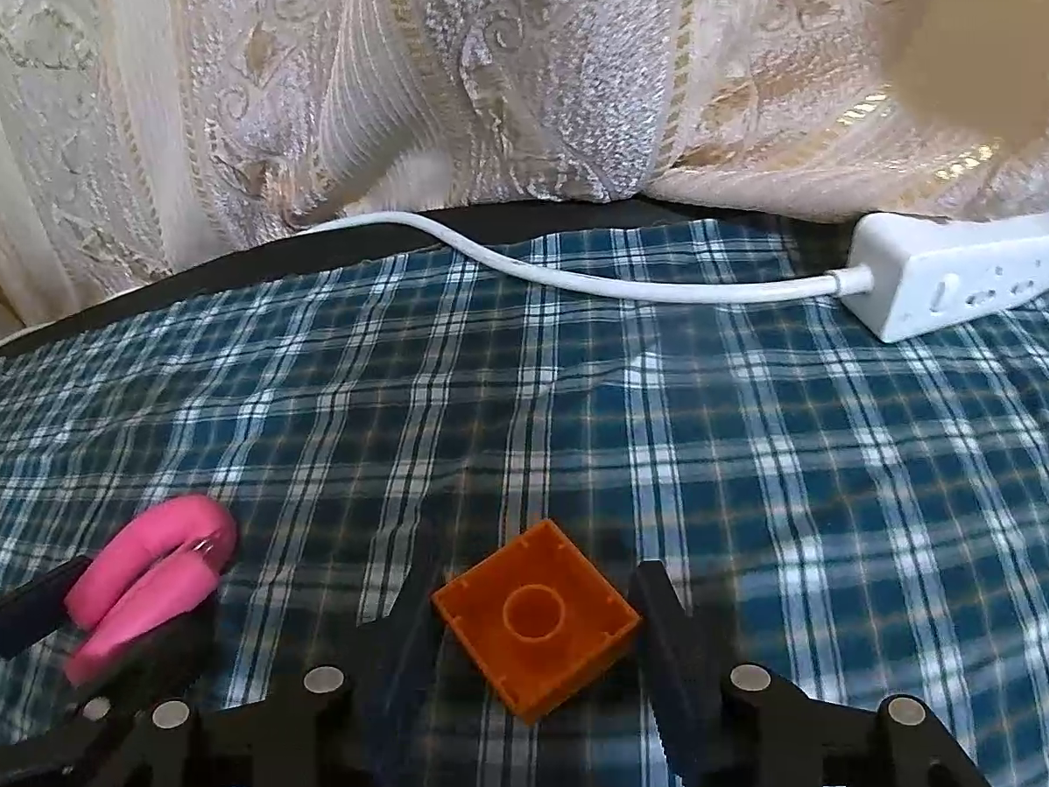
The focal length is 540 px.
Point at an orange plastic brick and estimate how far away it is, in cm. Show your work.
Location: (536, 615)
Edges: (476, 663), (600, 573)
Size in the image = sqrt((600 - 476)**2 + (663 - 573)**2) = 153 px
True size ~ 3.1 cm
Depth = focal length * true size / size in the image = 540 * 3.1 / 153 = 10.9 cm
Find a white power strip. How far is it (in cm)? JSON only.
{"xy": [934, 271], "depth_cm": 15.5}
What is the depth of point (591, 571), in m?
0.107
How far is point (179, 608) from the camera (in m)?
0.122
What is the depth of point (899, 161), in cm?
16.0
